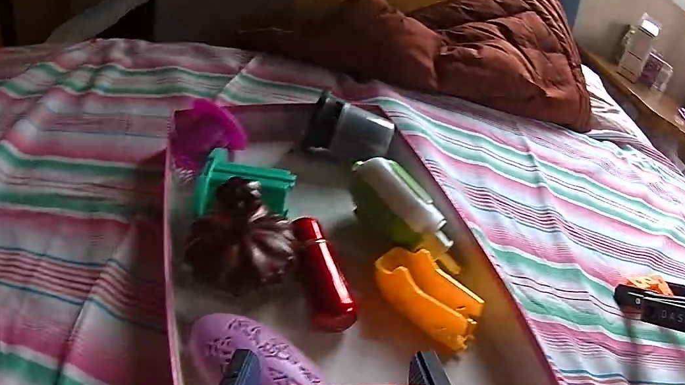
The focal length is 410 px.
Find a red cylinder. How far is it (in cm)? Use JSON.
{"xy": [327, 274], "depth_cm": 22.4}
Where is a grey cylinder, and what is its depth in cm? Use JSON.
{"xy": [348, 129], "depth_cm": 30.3}
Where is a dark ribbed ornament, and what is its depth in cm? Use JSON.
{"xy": [242, 244], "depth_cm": 20.7}
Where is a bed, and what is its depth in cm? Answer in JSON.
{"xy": [6, 241], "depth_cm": 22.6}
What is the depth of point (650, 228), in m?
0.41
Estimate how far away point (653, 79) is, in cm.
101.3
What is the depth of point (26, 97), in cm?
35.0
